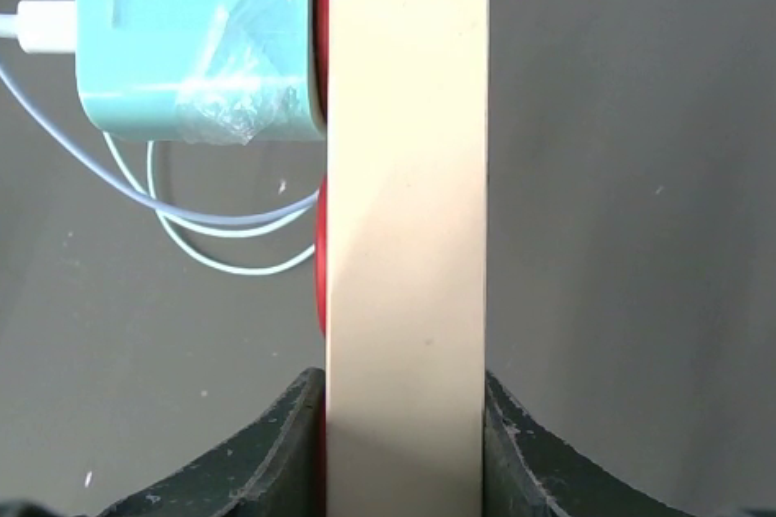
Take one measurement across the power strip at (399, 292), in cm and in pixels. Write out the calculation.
Physical size ≈ 2.9 cm
Edges: (328, 292), (485, 293)
Size in the image = √((485 − 328)² + (293 − 292)²) = 157 px
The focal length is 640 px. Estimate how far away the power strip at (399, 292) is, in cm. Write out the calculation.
Distance = focal length × physical size ÷ size in the image = 640 × 2.9 ÷ 157 = 11.8 cm
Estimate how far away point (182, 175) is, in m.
0.342
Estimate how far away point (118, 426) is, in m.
0.332
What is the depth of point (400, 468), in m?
0.116
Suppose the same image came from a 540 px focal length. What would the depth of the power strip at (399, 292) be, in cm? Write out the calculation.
Distance = focal length × physical size ÷ size in the image = 540 × 2.9 ÷ 157 = 10.0 cm
